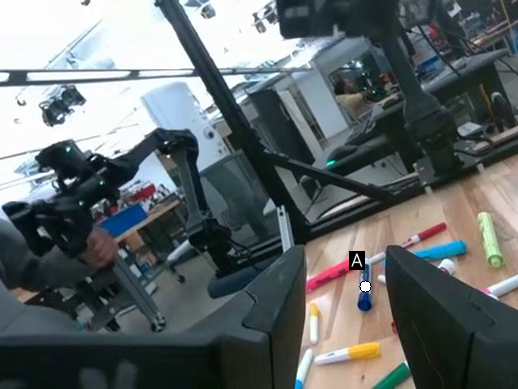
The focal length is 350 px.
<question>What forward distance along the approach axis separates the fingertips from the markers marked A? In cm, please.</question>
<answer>31.6 cm.</answer>
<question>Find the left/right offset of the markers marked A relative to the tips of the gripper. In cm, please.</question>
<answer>Looks like 6.2 cm to the right.</answer>
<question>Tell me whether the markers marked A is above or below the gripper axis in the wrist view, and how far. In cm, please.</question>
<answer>Nudge it 23.1 cm down.</answer>
